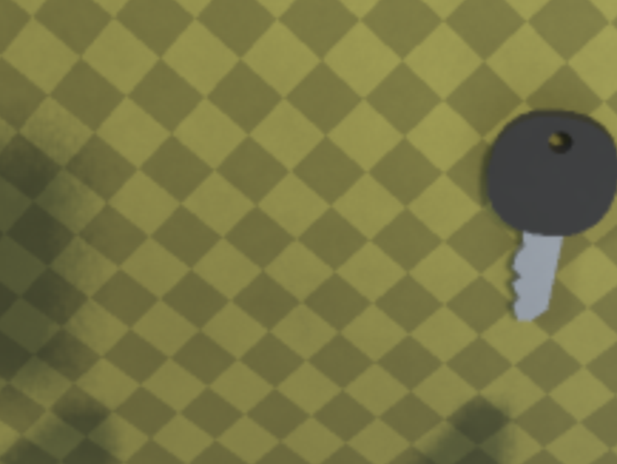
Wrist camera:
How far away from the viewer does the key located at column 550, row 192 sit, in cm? It's 19.1 centimeters away.
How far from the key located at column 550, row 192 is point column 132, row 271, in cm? approx 7.8 centimeters
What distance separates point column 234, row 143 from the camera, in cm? That's 19.9 centimeters.
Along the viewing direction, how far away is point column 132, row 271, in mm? It's roughly 215 millimeters from the lens.
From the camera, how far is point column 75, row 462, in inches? 9.4 inches, roughly.
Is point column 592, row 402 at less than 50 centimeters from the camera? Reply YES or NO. YES
